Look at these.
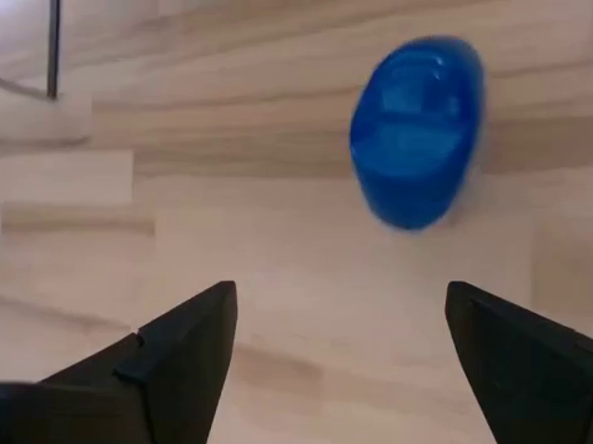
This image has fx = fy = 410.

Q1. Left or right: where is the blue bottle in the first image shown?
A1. right

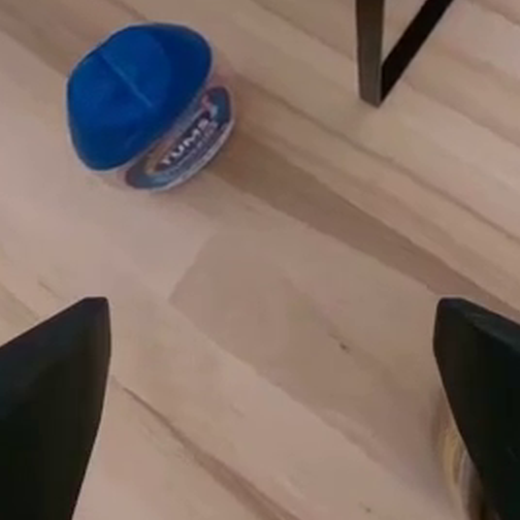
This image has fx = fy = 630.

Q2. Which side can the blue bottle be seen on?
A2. left

